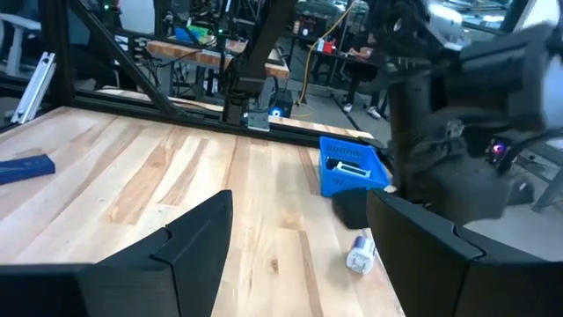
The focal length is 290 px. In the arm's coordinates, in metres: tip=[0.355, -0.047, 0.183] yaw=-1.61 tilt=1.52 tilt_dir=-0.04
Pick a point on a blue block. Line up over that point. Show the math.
Blue block: pixel (28, 167)
Where the gripper would land: below the image
Gap right in the image ≈ -0.324 m
Gap up in the image ≈ 0.246 m
Image right, in the arm's axes = (cos(yaw), sin(yaw)) = (cos(-1.61), sin(-1.61)) = (-0.039, -0.999)
Image up, in the arm's axes = (-sin(yaw), cos(yaw)) = (0.999, -0.039)
Move = gap right * image right + gap up * image up = -0.324 * (-0.039, -0.999) + 0.246 * (0.999, -0.039) = (0.258, 0.314) m
Target = tip + move = (0.355, -0.047) + (0.258, 0.314) = (0.613, 0.267) m
Length of the move = sqrt(0.258^2 + 0.314^2) = 0.406 m
Lined up before the move (within 0.02 m)? 0.406 >= 0.02, so no
